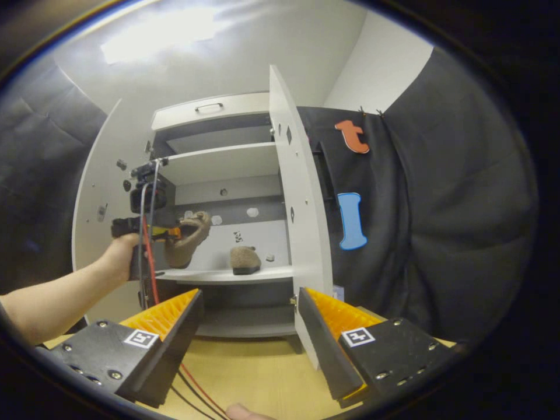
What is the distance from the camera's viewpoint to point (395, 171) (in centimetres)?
92.7

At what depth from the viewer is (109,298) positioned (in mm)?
257

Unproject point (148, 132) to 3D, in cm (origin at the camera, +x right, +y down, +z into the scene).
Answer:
(-47.0, -33.5, 50.8)

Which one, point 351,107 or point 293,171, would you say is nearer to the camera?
point 293,171

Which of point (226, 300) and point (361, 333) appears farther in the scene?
point (226, 300)

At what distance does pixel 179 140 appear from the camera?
26.39 inches

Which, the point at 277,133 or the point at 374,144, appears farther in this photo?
the point at 374,144

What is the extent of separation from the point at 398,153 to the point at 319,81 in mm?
1358

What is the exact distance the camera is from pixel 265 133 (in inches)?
29.24

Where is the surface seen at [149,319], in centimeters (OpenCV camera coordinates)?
(-7.6, 7.6, 7.3)

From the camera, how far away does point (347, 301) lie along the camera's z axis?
0.798 metres

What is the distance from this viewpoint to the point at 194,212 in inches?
30.19

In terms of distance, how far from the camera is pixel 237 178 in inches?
32.13

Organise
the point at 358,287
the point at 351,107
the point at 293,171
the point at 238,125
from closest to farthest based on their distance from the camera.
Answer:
1. the point at 293,171
2. the point at 238,125
3. the point at 358,287
4. the point at 351,107

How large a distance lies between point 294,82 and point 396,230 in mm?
1856

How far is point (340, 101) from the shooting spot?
5.102ft

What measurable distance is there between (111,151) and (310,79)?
2.027 meters

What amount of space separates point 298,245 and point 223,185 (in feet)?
1.833

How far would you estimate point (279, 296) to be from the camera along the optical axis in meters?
0.697

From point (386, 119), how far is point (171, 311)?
4.790 ft

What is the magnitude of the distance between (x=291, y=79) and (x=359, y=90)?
0.731m

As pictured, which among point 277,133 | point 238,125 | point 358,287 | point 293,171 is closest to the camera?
point 293,171

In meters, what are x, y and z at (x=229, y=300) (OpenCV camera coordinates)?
(-0.197, 0.427, 0.673)
